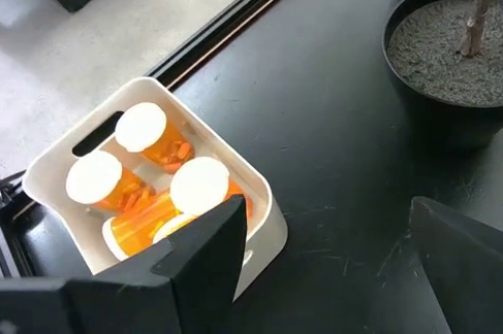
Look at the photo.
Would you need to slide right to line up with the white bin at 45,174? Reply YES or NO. NO
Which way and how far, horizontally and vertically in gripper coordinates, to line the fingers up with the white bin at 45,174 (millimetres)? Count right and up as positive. (-238, -65)
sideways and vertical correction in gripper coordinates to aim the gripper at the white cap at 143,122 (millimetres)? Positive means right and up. (-151, -21)
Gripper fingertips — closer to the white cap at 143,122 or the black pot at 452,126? black pot
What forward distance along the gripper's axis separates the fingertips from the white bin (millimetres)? 174
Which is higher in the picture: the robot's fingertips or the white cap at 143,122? the white cap at 143,122
